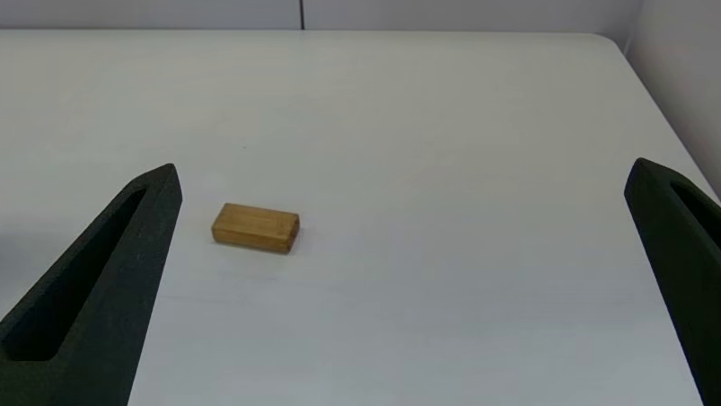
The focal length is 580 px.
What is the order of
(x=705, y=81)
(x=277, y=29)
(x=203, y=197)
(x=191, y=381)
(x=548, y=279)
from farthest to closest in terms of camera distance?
(x=277, y=29)
(x=705, y=81)
(x=203, y=197)
(x=548, y=279)
(x=191, y=381)

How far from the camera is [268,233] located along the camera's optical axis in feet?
1.33

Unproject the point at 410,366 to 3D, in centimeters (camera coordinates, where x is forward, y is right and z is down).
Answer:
(33.5, 2.9, 9.4)

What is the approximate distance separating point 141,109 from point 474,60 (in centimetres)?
35.4

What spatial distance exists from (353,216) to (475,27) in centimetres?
35.6

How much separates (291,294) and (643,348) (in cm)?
21.7

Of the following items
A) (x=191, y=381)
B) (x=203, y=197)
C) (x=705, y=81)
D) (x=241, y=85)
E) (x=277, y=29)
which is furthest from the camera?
(x=277, y=29)

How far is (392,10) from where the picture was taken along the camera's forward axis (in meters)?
0.67

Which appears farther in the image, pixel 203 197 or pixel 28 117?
pixel 28 117

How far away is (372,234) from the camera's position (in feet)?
1.39

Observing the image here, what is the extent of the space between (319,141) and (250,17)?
0.25 m

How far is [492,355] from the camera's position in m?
0.34

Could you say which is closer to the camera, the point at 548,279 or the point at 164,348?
the point at 164,348

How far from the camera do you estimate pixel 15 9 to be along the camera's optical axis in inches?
26.99

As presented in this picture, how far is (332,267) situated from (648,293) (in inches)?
8.15

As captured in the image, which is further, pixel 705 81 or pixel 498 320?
pixel 705 81

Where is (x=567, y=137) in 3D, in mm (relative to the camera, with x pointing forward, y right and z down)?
(520, 184, -58)

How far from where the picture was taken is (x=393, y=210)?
444 mm

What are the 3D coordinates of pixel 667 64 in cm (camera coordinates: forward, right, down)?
(59.4, 31.2, -14.1)

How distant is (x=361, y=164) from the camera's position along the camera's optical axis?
0.49 m

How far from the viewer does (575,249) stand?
410 millimetres

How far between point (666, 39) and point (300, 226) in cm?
43.9

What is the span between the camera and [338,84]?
600 mm
